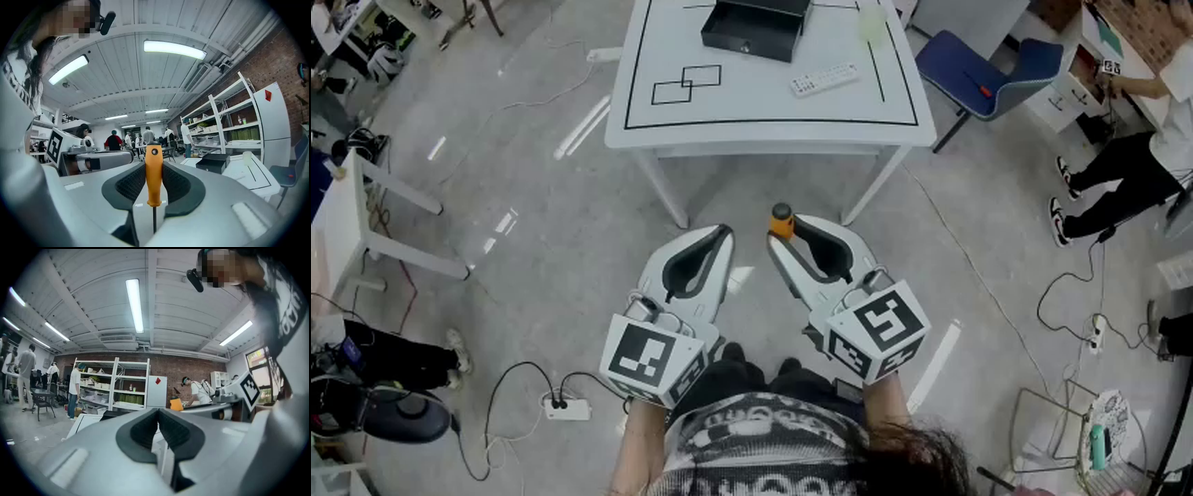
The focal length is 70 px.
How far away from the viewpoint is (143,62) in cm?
142.3

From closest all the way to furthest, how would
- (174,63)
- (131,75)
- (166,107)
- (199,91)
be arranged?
1. (174,63)
2. (131,75)
3. (199,91)
4. (166,107)

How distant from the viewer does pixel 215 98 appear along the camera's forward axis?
1.51 m

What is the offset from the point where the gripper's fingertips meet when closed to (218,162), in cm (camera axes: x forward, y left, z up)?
(37.3, -56.8, -28.5)

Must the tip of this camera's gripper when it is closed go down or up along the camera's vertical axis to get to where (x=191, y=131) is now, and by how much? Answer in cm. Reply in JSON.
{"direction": "down", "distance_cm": 21.5}

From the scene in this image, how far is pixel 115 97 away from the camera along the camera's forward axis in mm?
2296

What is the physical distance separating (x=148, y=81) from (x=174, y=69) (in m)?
0.86

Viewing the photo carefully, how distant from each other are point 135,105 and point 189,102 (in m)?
2.73

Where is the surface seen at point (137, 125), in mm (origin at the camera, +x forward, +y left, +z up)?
(5432, 1260, -81)

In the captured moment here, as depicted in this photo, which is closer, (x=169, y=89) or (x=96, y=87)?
(x=96, y=87)

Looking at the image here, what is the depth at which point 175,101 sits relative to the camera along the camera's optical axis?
3.79 metres

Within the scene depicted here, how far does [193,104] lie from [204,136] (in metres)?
1.81

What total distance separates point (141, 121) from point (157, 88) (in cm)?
321.7

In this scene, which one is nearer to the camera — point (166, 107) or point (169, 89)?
point (169, 89)

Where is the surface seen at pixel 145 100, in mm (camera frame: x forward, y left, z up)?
(3225, 386, 1100)

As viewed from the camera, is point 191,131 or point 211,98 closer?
point 211,98

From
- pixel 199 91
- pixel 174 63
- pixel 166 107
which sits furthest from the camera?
pixel 166 107

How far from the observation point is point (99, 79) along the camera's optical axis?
5.082 ft

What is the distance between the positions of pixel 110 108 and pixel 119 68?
2.27 m

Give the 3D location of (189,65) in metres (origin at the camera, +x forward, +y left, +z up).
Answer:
(1.617, -1.006, 1.670)

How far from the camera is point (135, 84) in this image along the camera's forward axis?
217.0 cm

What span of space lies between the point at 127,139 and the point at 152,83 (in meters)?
2.82

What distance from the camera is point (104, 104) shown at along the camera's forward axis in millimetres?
2738

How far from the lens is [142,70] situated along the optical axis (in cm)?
165.1

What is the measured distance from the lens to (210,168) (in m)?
0.44

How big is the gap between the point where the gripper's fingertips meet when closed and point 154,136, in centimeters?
322.1

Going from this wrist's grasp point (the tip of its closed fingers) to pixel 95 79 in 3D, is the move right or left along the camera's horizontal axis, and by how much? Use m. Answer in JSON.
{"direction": "left", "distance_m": 1.582}
